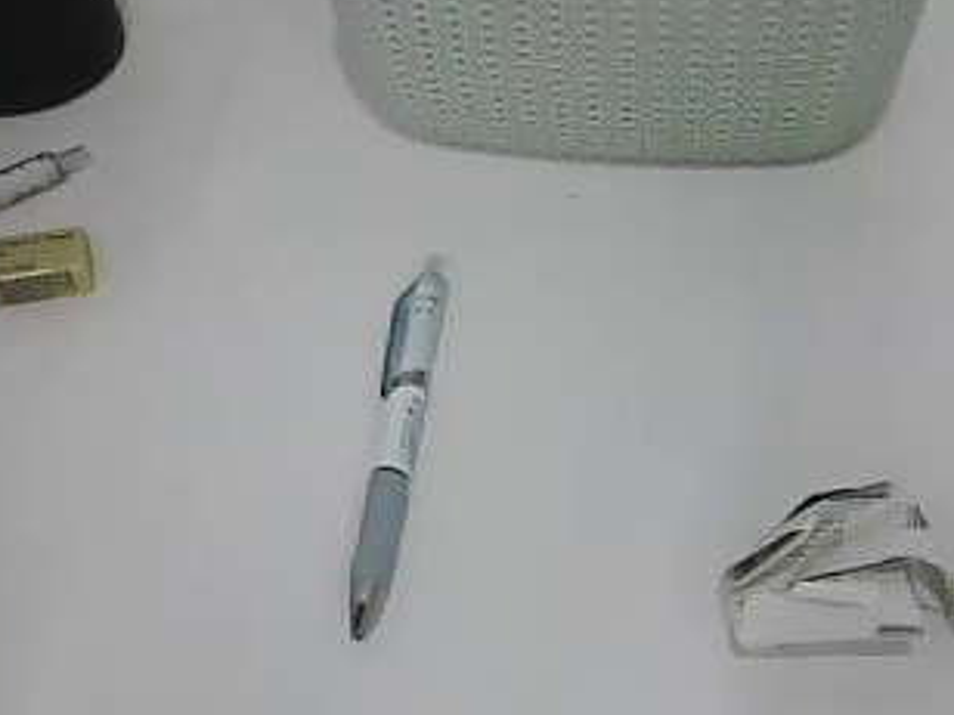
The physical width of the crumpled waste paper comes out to 57 millimeters.
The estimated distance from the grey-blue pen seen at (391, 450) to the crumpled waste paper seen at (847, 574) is 131 millimeters.
